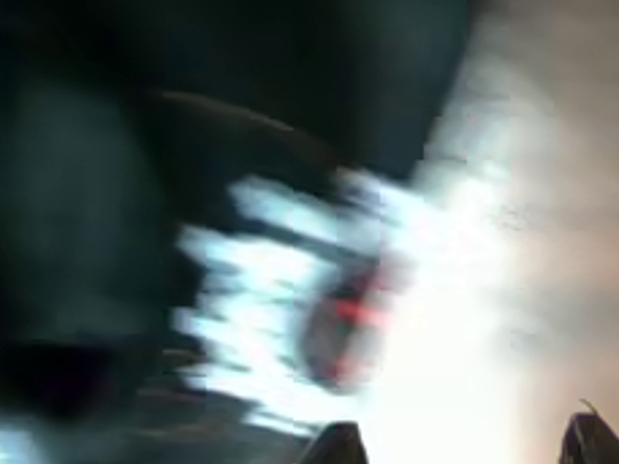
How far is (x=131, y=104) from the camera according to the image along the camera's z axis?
101 mm

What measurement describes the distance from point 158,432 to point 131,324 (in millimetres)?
21

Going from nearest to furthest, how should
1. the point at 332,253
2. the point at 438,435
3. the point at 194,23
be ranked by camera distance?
the point at 194,23
the point at 332,253
the point at 438,435

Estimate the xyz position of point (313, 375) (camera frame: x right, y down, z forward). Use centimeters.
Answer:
(0.1, 2.1, 13.1)

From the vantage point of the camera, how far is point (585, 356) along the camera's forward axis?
13.7 centimetres

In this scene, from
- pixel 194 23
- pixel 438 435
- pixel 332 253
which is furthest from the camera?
pixel 438 435

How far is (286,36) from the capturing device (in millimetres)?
98

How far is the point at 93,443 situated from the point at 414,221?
0.170 feet

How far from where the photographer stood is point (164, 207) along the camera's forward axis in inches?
4.24

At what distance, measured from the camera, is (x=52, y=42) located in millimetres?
96

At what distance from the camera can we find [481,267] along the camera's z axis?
12.4cm

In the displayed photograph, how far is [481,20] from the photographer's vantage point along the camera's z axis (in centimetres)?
9.8

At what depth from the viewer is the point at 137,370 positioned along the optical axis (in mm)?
120

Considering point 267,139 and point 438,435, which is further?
point 438,435

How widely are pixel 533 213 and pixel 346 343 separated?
3.3 centimetres

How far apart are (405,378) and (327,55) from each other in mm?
61

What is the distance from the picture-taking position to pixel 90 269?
0.11 metres

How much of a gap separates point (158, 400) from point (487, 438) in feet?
0.19

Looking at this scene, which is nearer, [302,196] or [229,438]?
[302,196]

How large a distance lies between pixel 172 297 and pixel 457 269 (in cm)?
3.9

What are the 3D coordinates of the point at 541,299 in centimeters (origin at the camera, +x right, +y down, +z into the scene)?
(3.5, 1.0, 12.8)

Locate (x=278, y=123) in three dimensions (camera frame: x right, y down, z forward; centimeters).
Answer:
(-0.3, -1.3, 10.5)
